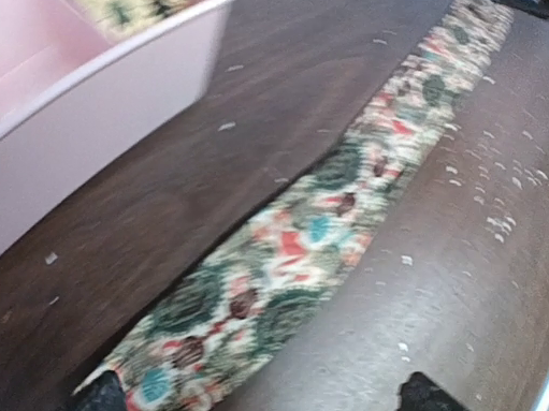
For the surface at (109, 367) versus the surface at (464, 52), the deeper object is the surface at (464, 52).
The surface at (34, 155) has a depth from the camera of 11.4 centimeters.
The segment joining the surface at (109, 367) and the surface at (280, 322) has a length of 8.5 centimeters.
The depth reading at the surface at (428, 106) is 25.4 centimeters.
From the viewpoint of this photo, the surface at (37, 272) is 15.2 centimeters away.
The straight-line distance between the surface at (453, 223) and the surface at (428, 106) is 9.4 centimeters.
